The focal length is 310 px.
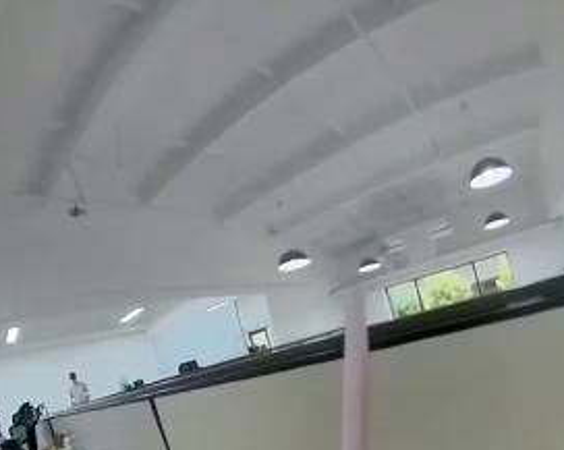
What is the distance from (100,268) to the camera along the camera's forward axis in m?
3.98

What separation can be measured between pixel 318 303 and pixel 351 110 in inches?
143.34

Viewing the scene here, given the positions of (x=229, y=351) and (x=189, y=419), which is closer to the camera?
(x=189, y=419)

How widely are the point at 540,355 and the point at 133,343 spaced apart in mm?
6858

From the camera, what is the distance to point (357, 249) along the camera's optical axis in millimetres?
6380

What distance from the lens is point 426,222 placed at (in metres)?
5.70

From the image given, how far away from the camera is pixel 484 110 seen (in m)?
3.83

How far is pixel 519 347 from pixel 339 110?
13.143 ft

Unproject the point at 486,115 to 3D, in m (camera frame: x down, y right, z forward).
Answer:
(-1.717, 2.690, 3.905)

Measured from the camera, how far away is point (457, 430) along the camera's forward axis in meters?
0.30

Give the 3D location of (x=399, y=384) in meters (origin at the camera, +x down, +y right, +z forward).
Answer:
(0.210, 0.154, 0.360)

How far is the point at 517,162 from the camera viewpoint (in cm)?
450.8

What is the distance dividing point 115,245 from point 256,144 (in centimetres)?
225.8

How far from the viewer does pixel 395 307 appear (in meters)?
5.71

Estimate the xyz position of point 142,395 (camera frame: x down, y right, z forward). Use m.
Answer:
(0.451, -0.426, 0.802)

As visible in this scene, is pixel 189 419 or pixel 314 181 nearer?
pixel 189 419

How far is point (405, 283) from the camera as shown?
569.3 cm

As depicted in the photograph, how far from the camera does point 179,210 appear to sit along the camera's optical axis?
5023 mm

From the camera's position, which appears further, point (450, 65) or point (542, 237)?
point (542, 237)

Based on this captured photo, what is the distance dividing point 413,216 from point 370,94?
291.1 centimetres

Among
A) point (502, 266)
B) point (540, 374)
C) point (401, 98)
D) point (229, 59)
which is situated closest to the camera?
point (540, 374)

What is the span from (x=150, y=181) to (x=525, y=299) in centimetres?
466.6

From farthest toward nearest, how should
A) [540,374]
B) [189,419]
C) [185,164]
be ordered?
[185,164] → [189,419] → [540,374]
